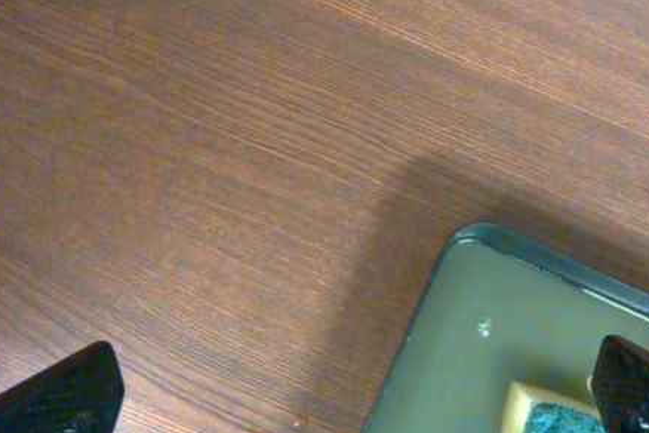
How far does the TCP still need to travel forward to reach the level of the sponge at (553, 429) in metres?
About 0.106 m.
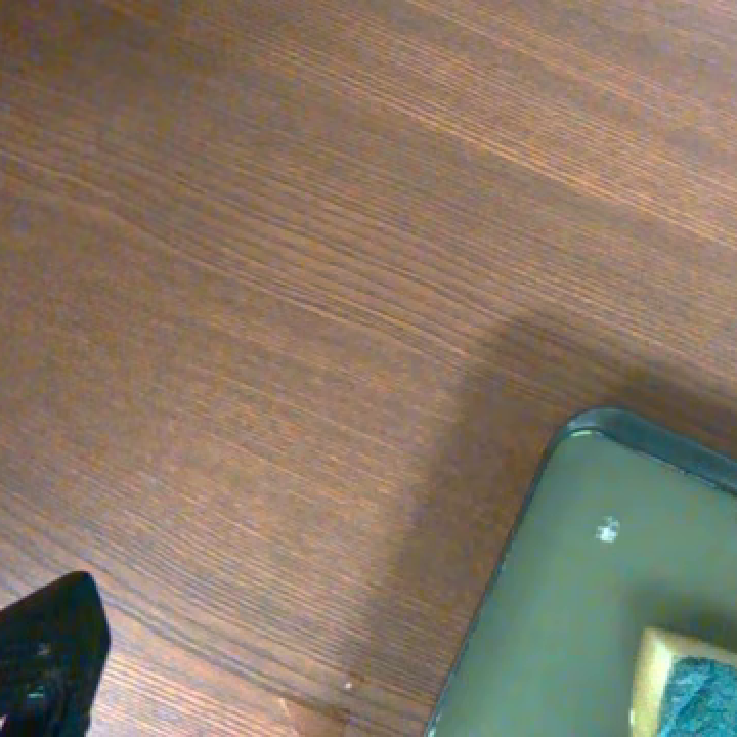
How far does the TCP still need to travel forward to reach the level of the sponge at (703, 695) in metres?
About 0.106 m.
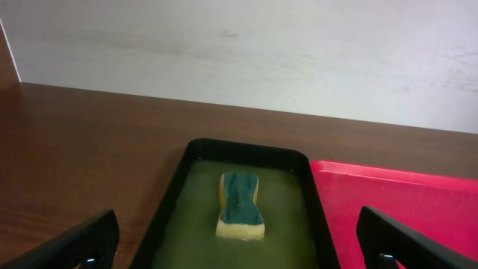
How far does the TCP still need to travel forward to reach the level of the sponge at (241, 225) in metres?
About 0.125 m.
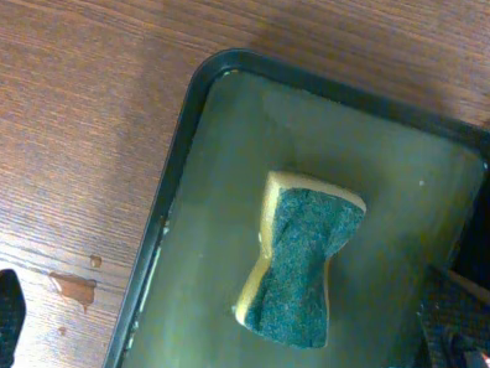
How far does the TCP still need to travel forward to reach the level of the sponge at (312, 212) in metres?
About 0.108 m.
